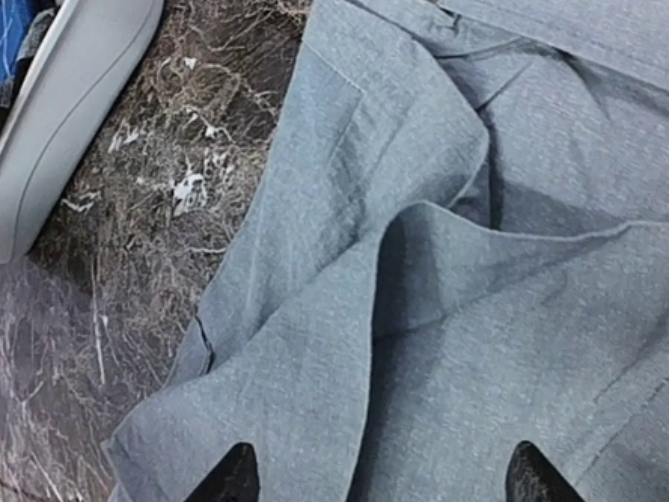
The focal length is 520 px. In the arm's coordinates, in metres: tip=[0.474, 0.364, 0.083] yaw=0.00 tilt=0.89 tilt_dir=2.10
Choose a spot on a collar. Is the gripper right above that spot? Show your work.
Collar: pixel (665, 26)
Spot straight below the gripper: (494, 427)
Gap right in the picture ≈ 0.068 m
Gap up in the picture ≈ 0.113 m
Picture right, in the arm's axes = (cos(yaw), sin(yaw)) = (cos(0.00), sin(0.00)) = (1.000, 0.000)
Picture up, in the arm's axes = (-sin(yaw), cos(yaw)) = (0.000, 1.000)
Move = gap right × picture right + gap up × picture up = 0.068 × (1.000, 0.000) + 0.113 × (0.000, 1.000) = (0.068, 0.113) m
Target = tip + move = (0.474, 0.364) + (0.068, 0.113) = (0.542, 0.477) m
Length of the move = √(0.068² + 0.113²) = 0.132 m
Lined up (within 0.02 m)? 0.132 ≥ 0.02, so no
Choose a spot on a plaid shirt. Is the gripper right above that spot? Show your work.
Plaid shirt: pixel (3, 9)
Spot straight below the gripper: (494, 427)
Gap right in the picture ≈ -0.337 m
Gap up in the picture ≈ 0.266 m
Picture right, in the arm's axes = (cos(yaw), sin(yaw)) = (cos(0.00), sin(0.00)) = (1.000, 0.000)
Picture up, in the arm's axes = (-sin(yaw), cos(yaw)) = (0.000, 1.000)
Move = gap right × picture right + gap up × picture up = -0.337 × (1.000, 0.000) + 0.266 × (0.000, 1.000) = (-0.337, 0.266) m
Target = tip + move = (0.474, 0.364) + (-0.337, 0.266) = (0.137, 0.630) m
Length of the move = √((-0.337)² + 0.266²) = 0.429 m
Lined up (within 0.02 m)? 0.429 ≥ 0.02, so no
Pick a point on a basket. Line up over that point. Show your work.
Basket: pixel (79, 71)
Spot straight below the gripper: (494, 427)
Gap right in the picture ≈ -0.254 m
Gap up in the picture ≈ 0.196 m
Picture right, in the arm's axes = (cos(yaw), sin(yaw)) = (cos(0.00), sin(0.00)) = (1.000, 0.000)
Picture up, in the arm's axes = (-sin(yaw), cos(yaw)) = (0.000, 1.000)
Move = gap right × picture right + gap up × picture up = -0.254 × (1.000, 0.000) + 0.196 × (0.000, 1.000) = (-0.254, 0.196) m
Target = tip + move = (0.474, 0.364) + (-0.254, 0.196) = (0.220, 0.560) m
Length of the move = √((-0.254)² + 0.196²) = 0.321 m
Already lined up (within 0.02 m)? 0.321 ≥ 0.02, so no
